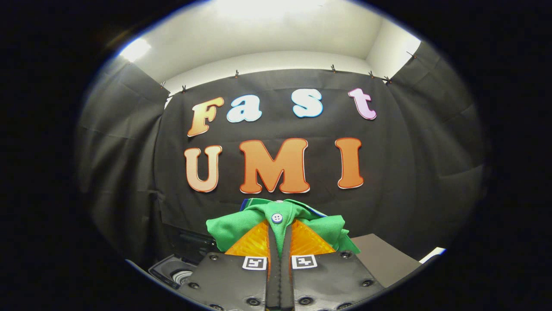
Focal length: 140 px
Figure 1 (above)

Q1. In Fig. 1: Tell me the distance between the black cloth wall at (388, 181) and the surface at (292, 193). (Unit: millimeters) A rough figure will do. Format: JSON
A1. {"estimate_mm": 727}

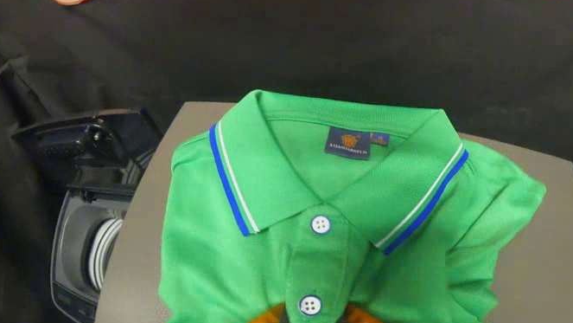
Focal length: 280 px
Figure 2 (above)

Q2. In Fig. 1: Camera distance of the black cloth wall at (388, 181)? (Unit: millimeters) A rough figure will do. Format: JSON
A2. {"estimate_mm": 806}

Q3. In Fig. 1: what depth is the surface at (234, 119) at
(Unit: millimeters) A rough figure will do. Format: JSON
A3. {"estimate_mm": 1038}

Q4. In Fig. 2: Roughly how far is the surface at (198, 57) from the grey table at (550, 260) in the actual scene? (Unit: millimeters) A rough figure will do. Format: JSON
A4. {"estimate_mm": 803}

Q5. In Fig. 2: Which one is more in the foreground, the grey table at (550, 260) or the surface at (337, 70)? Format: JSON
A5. {"estimate": "grey table at (550, 260)"}

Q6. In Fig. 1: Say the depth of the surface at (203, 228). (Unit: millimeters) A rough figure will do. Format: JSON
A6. {"estimate_mm": 823}

